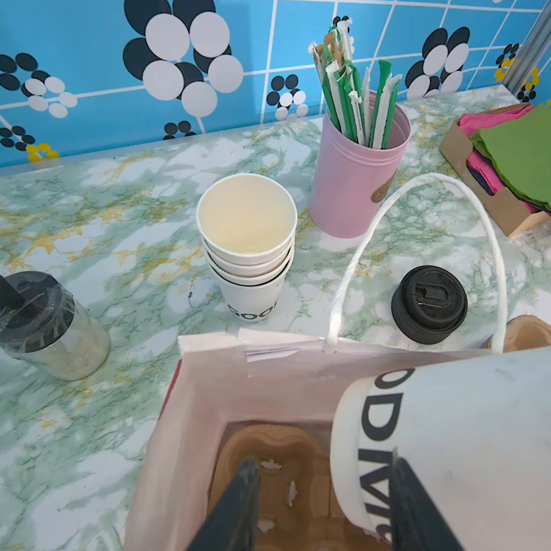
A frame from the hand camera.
Question: Does a push to the right in the image carry the brown cup carrier at (272,472) away from or toward the lidded jar at (39,323)?
Answer: away from

Question: From the camera's view, does putting your hand on the right side of the brown cup carrier at (272,472) and pushing move the brown cup carrier at (272,472) toward the lidded jar at (39,323)?
Answer: yes

